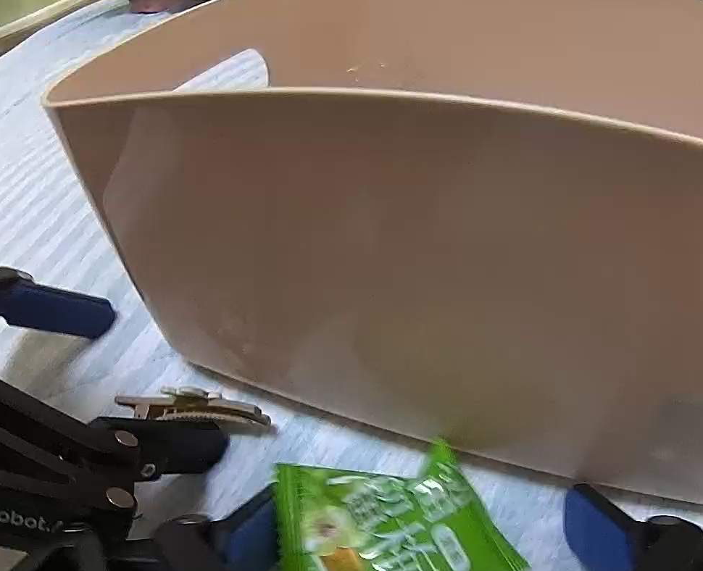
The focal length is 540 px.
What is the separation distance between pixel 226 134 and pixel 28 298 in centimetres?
14.4

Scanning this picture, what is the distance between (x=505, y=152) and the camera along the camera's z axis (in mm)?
79

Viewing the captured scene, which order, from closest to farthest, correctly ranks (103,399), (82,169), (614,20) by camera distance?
(82,169) → (103,399) → (614,20)

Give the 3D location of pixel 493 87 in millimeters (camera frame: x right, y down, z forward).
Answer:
(70, -106, 265)

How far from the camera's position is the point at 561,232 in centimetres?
8.5

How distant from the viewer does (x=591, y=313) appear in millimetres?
94

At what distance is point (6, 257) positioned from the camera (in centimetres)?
28.7

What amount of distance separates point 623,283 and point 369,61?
0.781 ft

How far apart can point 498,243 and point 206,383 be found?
13.7cm

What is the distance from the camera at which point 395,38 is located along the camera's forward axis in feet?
0.892

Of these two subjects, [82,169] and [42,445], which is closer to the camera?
[42,445]

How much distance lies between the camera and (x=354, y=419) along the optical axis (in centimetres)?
16.5

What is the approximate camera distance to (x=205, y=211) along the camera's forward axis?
125 millimetres

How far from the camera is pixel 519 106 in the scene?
0.241 ft

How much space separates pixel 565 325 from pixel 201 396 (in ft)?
0.431

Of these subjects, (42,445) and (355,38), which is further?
(355,38)

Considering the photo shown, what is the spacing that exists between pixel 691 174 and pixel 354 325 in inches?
3.27

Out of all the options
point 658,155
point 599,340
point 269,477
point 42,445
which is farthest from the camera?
point 269,477

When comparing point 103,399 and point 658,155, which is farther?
point 103,399

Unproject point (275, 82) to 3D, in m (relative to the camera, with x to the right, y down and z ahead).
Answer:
(-0.041, -0.104, 0.262)

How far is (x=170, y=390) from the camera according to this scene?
0.192 meters

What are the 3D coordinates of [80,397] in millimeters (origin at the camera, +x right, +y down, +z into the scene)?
(-112, 41, 198)

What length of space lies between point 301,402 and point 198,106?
0.347 ft
